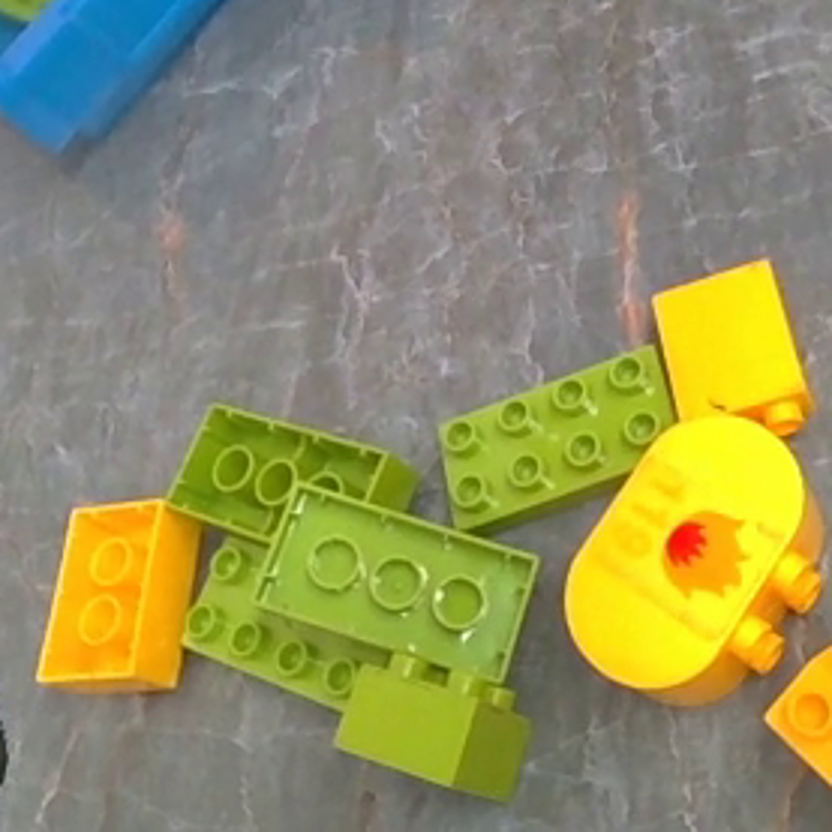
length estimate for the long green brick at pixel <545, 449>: 6.1 cm.
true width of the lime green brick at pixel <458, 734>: 2.2 cm.
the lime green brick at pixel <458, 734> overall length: 4.2 cm.
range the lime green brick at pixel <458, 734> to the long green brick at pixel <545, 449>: 7.6 cm.
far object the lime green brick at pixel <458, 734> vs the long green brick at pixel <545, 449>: The long green brick.
